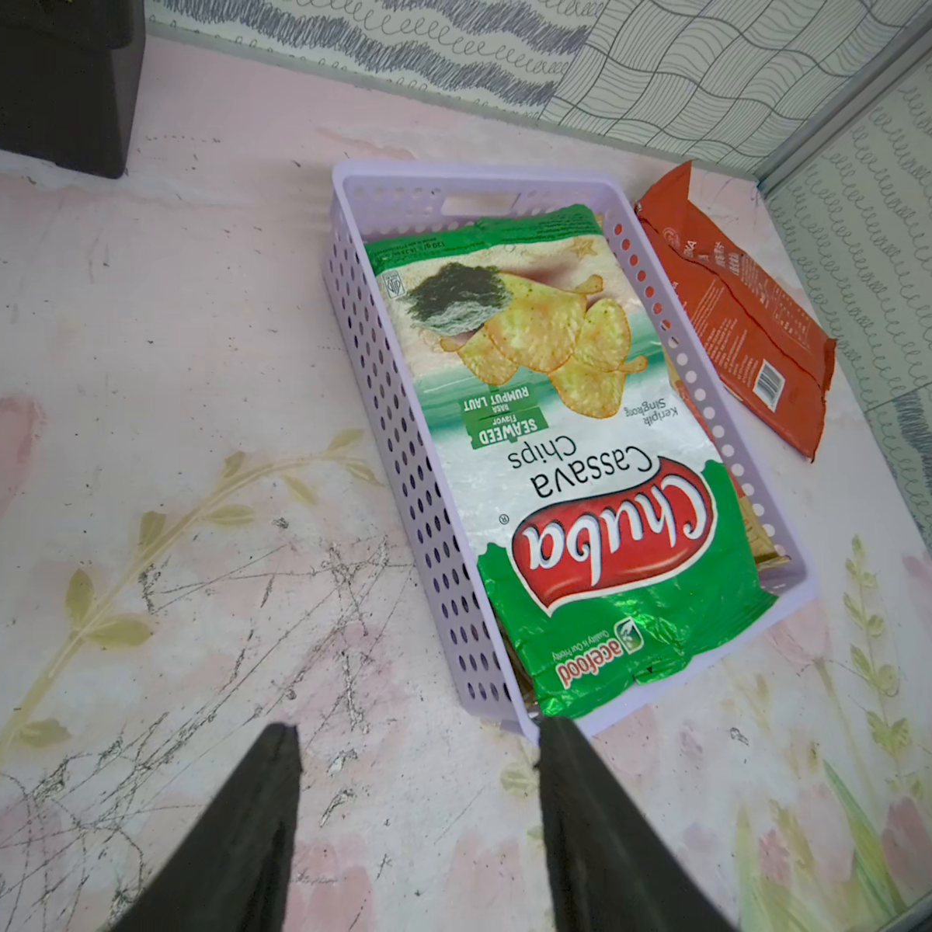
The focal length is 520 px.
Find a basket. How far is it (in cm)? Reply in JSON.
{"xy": [394, 199], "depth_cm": 36.9}
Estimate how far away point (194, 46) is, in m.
0.45
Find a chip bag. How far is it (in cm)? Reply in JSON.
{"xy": [592, 487], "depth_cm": 30.6}
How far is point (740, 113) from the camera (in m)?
0.66
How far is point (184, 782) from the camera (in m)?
0.26
